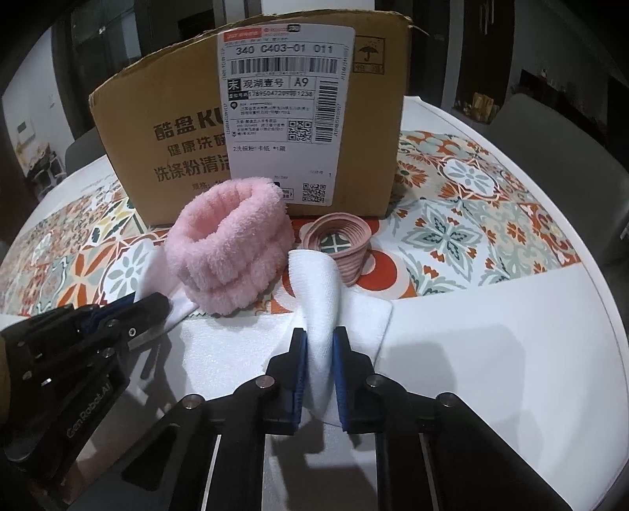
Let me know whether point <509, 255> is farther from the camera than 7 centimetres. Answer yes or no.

Yes

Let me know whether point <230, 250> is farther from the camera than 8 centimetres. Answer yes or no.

Yes

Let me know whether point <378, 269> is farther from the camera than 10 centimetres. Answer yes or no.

Yes

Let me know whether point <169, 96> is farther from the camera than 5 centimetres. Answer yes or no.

Yes

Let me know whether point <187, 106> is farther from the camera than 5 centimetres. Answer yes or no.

Yes

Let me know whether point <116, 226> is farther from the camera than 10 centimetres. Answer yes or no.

Yes

